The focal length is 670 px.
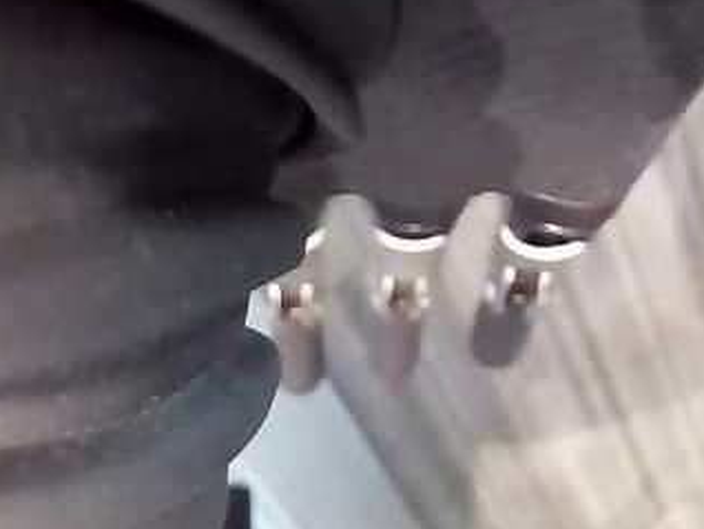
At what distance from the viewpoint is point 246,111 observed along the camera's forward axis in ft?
0.21

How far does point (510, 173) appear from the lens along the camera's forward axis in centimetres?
10.1

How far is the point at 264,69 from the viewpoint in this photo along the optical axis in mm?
64

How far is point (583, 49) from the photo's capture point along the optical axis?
7.7 cm

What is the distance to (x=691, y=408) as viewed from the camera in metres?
0.60

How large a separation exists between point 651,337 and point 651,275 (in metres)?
0.06

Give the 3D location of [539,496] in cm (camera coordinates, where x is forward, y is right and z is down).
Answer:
(69.7, 20.5, 25.4)

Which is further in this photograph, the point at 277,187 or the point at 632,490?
the point at 632,490

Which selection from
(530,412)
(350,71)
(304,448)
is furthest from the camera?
(530,412)

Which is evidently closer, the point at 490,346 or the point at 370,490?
the point at 490,346

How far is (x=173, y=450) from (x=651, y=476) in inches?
27.42

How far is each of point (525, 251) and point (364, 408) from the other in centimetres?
49.0

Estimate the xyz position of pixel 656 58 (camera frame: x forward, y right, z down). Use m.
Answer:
(0.080, 0.035, -0.024)

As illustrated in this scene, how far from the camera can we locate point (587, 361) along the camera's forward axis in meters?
0.60

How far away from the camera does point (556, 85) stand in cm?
8.3

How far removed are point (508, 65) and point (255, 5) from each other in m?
0.04

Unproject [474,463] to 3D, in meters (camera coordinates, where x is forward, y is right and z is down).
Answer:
(0.695, 0.133, 0.215)

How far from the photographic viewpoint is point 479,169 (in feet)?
0.33

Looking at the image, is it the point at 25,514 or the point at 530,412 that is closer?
the point at 25,514

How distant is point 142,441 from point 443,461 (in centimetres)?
67.6

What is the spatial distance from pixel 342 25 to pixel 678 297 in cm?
56.4

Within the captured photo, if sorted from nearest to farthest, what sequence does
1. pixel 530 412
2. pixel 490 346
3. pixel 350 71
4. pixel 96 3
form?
1. pixel 96 3
2. pixel 350 71
3. pixel 490 346
4. pixel 530 412

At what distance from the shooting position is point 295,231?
80mm
